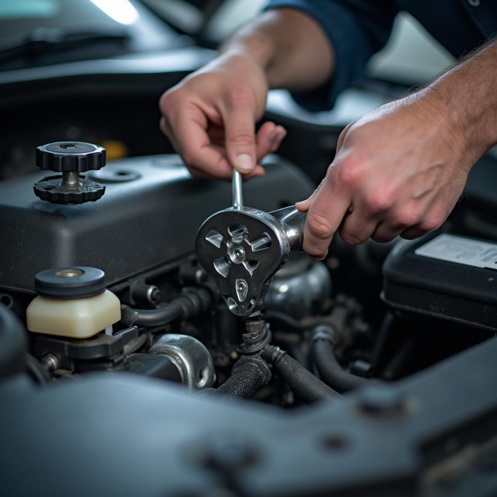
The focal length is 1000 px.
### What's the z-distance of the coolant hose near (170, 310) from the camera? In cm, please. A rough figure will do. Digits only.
81

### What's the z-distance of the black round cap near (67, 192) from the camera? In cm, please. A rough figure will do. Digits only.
79

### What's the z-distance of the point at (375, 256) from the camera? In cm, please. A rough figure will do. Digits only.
104

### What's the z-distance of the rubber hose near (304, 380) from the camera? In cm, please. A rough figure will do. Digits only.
77

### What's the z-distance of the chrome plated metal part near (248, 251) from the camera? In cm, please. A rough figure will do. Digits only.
76

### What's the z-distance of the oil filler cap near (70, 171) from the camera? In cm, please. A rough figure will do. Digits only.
78

